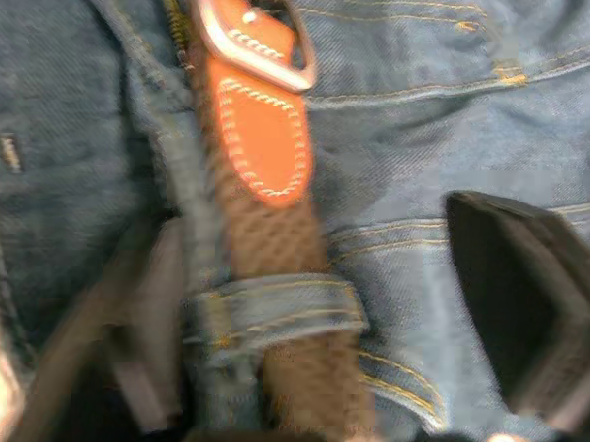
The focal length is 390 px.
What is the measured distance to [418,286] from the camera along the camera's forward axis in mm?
123

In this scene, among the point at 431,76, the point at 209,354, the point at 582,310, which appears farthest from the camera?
the point at 431,76

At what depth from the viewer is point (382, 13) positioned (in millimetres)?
151

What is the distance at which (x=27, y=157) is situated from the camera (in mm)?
87

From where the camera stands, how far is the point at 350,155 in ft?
0.421

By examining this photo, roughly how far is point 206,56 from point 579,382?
0.325 ft

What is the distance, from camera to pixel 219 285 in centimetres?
8.8

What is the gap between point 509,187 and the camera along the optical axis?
0.169 metres

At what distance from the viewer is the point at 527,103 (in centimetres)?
17.8

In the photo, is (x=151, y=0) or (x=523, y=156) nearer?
(x=151, y=0)

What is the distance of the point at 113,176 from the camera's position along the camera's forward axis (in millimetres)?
94

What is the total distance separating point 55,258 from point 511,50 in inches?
8.02

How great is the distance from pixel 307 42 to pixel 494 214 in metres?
0.072

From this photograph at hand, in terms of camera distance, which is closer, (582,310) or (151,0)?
(582,310)

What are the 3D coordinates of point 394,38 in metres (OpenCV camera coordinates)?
(0.039, -0.071, 0.150)

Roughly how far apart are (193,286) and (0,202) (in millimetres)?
45

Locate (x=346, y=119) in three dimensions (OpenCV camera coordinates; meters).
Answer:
(0.018, -0.035, 0.133)
